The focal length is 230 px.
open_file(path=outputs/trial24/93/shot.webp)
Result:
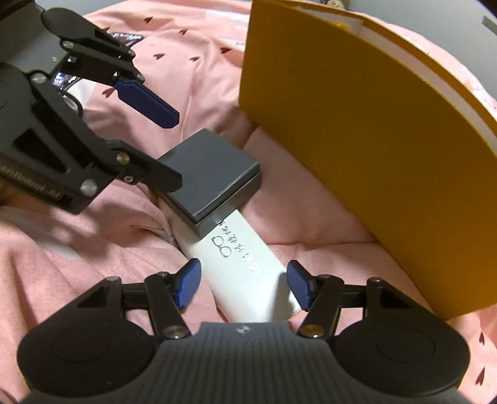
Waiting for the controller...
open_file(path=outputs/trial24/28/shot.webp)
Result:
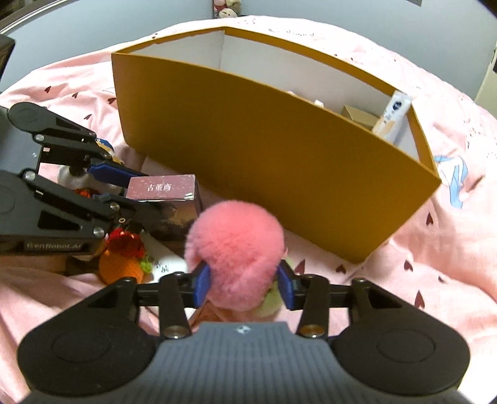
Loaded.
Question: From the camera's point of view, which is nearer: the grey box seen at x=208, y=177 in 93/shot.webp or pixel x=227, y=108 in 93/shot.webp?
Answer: the grey box seen at x=208, y=177 in 93/shot.webp

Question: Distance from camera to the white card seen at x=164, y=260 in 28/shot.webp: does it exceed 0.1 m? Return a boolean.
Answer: true

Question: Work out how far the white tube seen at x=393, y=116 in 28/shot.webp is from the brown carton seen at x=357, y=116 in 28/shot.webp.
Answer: ~0.060 m

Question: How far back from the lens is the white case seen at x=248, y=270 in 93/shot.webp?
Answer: ~0.160 m

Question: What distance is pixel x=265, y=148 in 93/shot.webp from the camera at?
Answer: ~0.209 m

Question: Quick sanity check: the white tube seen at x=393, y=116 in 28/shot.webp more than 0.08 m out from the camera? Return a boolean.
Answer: true

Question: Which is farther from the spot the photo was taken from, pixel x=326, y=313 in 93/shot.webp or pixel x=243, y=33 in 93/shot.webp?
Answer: pixel x=243, y=33 in 93/shot.webp

